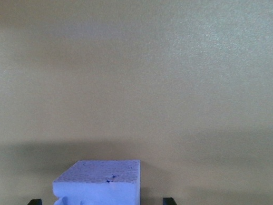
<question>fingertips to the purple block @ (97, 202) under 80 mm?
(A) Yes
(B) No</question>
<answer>A</answer>
